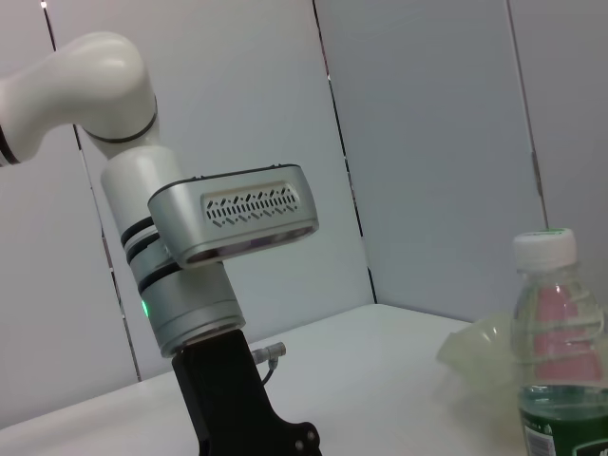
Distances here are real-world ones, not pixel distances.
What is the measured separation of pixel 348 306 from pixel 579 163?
0.499 m

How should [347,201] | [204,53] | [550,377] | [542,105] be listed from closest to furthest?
[550,377] → [542,105] → [204,53] → [347,201]

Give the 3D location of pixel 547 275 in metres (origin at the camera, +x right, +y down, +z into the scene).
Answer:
(0.128, 0.025, 0.313)

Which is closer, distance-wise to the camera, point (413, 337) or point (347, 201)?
point (413, 337)

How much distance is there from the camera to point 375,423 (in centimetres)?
54.1

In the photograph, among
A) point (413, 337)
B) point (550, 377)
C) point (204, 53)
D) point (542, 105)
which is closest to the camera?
point (550, 377)

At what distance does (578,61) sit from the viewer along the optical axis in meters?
0.538

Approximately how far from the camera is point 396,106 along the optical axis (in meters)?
0.804

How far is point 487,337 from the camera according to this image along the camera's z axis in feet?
1.871

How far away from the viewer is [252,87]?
0.903 metres

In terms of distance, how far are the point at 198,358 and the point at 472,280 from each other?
0.480 metres

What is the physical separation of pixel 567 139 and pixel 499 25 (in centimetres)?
14.3

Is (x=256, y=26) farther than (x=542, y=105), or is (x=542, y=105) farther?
(x=256, y=26)

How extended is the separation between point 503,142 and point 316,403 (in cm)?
35.1

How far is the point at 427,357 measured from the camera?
68.1 centimetres

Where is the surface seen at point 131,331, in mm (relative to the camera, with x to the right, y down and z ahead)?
(-261, 148, 844)

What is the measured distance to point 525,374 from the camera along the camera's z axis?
0.328 meters

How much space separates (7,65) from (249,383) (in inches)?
24.52

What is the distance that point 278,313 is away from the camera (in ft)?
3.053

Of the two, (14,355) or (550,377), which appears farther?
(14,355)

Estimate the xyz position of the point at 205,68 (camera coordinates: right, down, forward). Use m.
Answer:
(-0.158, -0.243, 0.873)

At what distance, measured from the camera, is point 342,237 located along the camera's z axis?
97.0 centimetres

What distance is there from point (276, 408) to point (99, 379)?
0.335 metres
